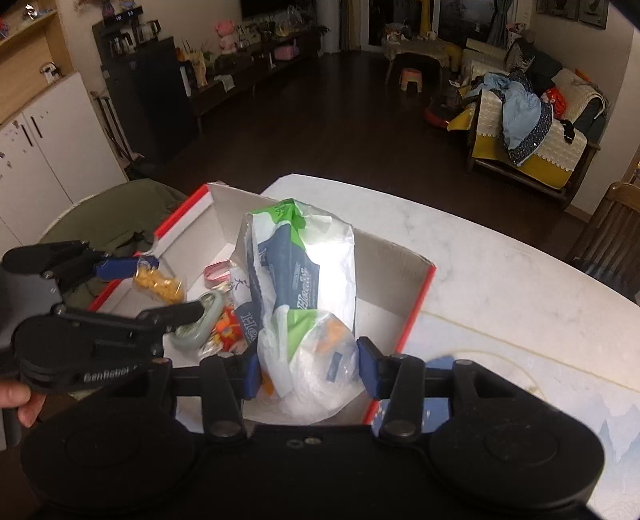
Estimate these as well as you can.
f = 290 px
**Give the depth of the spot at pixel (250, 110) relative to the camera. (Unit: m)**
about 2.2 m

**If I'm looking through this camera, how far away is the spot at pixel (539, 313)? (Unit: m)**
about 0.3 m

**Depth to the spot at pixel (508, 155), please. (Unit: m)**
about 1.3 m

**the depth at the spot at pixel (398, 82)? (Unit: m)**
about 2.5 m

